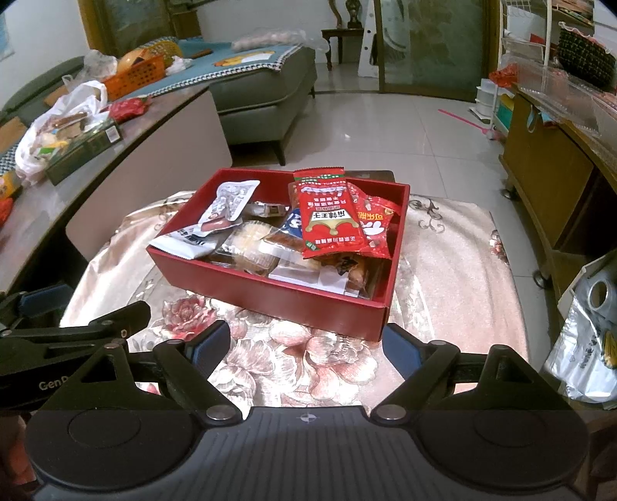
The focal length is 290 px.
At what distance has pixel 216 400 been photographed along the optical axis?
0.060 metres

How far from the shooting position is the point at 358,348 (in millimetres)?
271

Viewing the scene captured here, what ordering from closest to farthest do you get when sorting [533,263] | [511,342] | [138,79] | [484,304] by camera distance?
[511,342]
[484,304]
[533,263]
[138,79]

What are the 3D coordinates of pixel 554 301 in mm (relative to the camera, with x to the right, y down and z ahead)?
(611, 100, 513)

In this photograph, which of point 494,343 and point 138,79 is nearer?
point 494,343

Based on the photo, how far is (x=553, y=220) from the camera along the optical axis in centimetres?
45.9

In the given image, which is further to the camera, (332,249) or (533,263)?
(533,263)

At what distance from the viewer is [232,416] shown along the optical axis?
0.178 ft

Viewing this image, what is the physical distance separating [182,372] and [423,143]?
3.982 feet

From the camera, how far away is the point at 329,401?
24.0cm

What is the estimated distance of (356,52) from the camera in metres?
2.152

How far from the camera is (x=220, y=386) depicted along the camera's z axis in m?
0.259

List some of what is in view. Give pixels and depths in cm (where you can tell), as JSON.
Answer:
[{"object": "dark green carton", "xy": [80, 150], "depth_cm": 40.5}, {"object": "red packet", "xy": [331, 220], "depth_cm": 27.2}, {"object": "flowered cloth", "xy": [292, 358], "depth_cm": 27.2}, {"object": "silver bag", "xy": [586, 347]}, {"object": "red box", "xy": [277, 305], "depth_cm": 27.8}, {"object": "white pouch", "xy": [227, 204], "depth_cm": 33.6}]

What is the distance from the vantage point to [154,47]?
0.845m

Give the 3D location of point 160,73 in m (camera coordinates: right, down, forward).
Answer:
(-0.605, -0.774, 0.882)

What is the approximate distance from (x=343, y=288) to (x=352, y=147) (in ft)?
3.084

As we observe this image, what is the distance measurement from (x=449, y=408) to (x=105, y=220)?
53.6 centimetres

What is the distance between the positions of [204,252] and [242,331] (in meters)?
0.097
